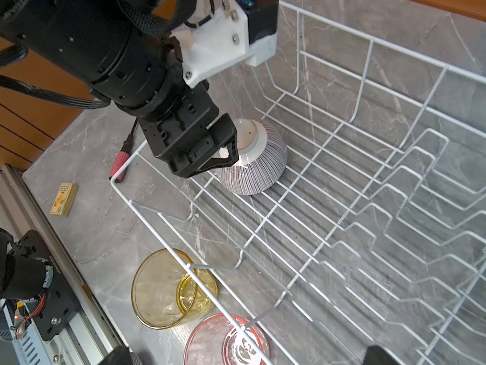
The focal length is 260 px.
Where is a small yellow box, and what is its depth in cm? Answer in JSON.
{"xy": [63, 199], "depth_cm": 48.5}
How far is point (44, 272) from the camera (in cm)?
43.2
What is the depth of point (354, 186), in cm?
36.7
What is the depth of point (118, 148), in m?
0.51
